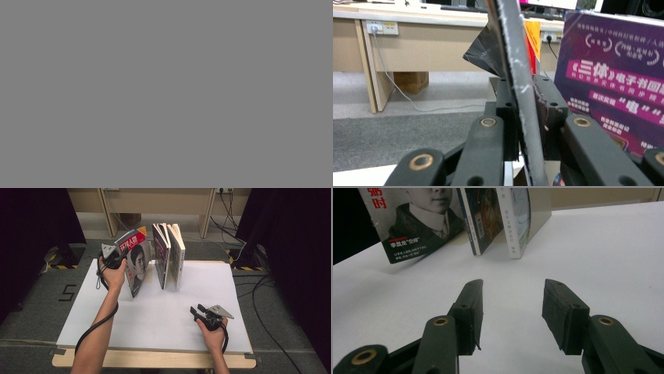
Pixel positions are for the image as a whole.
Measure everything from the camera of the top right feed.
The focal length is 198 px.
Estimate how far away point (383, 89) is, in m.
1.460
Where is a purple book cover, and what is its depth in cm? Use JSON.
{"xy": [633, 90], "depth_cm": 20.1}
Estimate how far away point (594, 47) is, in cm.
22.5
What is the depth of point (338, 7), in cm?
110.9
